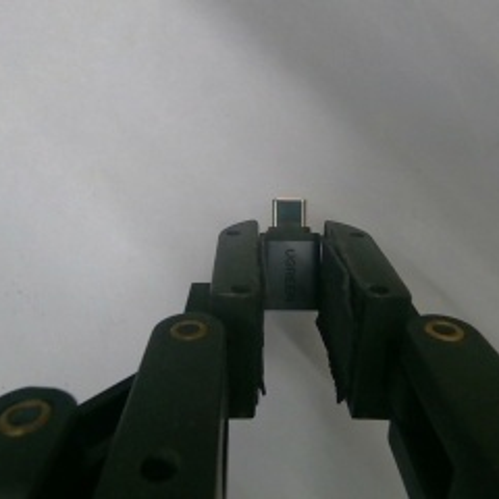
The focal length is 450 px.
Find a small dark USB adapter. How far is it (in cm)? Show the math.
Position in the image: (290, 244)
Opposite edges: (291, 198), (291, 308)
Size in pixels = 308 − 198 = 110 px
Actual size ≈ 2.5 cm
Depth = focal length × actual size / size in pixels = 450 × 2.5 / 110 = 10.2 cm
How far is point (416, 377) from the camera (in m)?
0.07
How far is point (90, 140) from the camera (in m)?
0.14
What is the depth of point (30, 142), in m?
0.15
